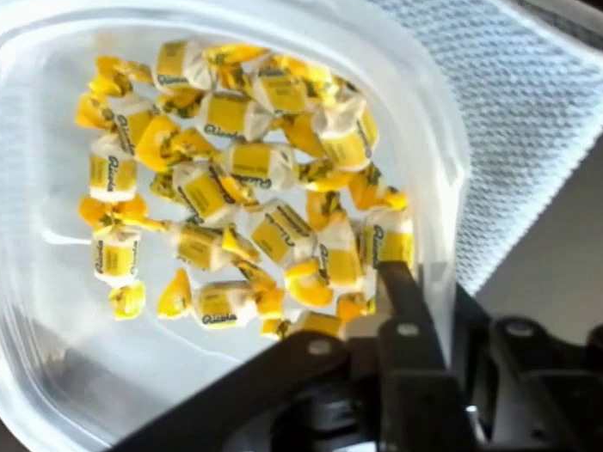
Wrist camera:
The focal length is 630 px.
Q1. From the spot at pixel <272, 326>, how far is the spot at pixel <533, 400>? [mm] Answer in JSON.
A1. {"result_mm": 134}

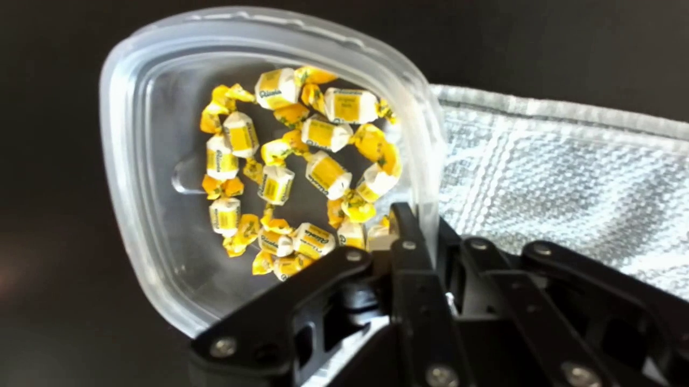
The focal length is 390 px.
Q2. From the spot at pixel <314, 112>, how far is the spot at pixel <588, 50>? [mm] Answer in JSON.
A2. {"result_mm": 131}

